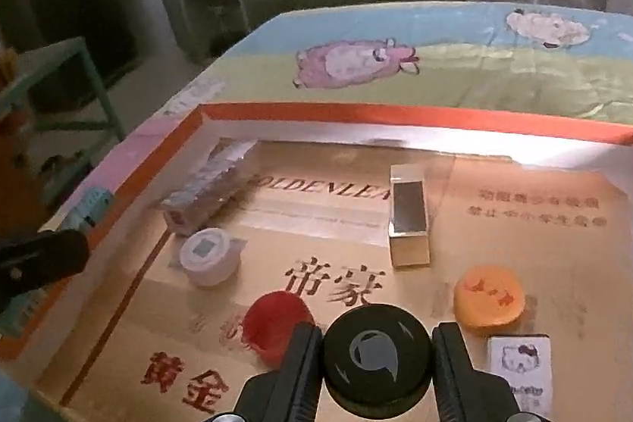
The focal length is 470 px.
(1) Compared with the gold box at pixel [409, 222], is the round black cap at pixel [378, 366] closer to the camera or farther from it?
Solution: closer
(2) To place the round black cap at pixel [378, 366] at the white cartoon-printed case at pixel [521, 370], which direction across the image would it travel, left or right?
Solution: right
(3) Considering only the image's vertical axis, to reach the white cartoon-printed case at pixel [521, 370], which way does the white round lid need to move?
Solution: down
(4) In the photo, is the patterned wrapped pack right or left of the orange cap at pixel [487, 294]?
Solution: left
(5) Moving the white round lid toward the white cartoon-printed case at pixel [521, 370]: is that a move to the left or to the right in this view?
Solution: right
